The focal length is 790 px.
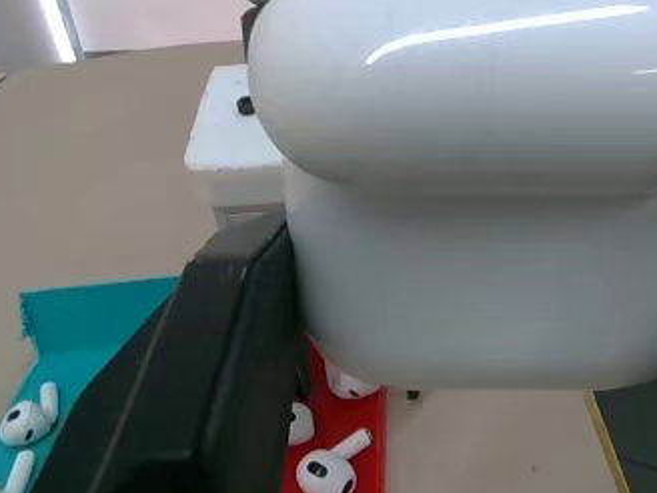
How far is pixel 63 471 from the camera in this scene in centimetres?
6.7

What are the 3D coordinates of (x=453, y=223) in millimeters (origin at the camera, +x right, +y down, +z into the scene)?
(13, -2, 83)

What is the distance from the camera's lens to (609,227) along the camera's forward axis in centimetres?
8.1

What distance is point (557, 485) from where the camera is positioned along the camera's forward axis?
0.242 m

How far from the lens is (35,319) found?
328mm

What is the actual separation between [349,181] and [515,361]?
1.16 inches

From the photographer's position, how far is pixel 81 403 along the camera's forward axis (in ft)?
0.227

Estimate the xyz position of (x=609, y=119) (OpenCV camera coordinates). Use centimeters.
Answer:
(2.5, -1.1, 6.8)

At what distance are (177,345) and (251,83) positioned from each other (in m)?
0.027

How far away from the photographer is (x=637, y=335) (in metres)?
0.085

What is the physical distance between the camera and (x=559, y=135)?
0.070 metres

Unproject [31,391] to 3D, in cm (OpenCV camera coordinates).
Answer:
(-11.3, 5.5, 32.1)

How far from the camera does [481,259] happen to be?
0.085 metres

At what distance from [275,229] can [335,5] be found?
29mm

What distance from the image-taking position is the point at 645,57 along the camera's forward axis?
2.62 inches
